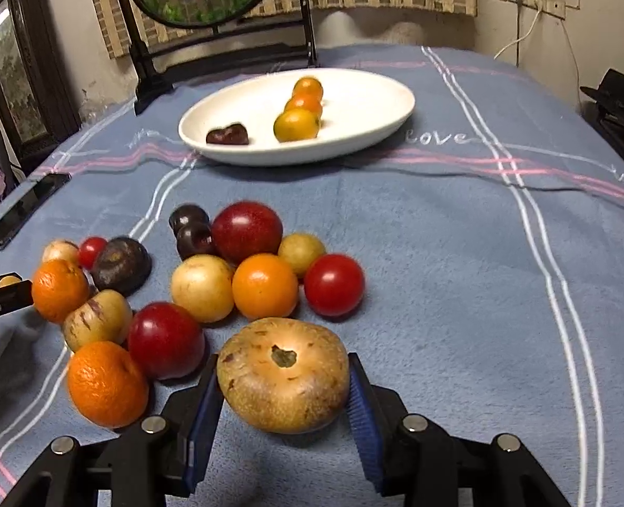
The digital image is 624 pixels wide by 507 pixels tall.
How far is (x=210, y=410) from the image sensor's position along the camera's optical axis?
8.4 centimetres

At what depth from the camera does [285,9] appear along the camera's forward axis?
84.0 centimetres

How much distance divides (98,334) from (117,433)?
0.053 metres

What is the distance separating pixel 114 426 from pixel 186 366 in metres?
0.049

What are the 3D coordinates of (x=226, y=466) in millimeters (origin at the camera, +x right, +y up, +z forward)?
(-36, -92, 115)

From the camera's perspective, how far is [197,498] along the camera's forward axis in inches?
4.04

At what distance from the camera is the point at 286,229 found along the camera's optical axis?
0.728 ft

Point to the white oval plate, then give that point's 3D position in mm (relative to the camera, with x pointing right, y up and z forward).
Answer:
(374, 111), at (72, 161, 337)

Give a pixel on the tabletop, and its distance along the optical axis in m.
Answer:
(448, 279), 0.175 m

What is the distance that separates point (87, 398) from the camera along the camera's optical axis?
107 mm

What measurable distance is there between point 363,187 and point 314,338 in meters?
0.164

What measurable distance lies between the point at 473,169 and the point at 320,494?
0.842 feet

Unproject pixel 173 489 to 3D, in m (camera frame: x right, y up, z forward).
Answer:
(-0.031, -0.053, 0.054)

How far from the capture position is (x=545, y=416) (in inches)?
4.29

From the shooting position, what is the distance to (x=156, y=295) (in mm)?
192

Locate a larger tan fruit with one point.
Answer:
[284,375]

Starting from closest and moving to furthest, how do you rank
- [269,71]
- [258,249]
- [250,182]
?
[258,249]
[250,182]
[269,71]

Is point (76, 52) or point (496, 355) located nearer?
point (496, 355)

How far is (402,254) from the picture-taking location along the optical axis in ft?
0.631

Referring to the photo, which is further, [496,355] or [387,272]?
[387,272]
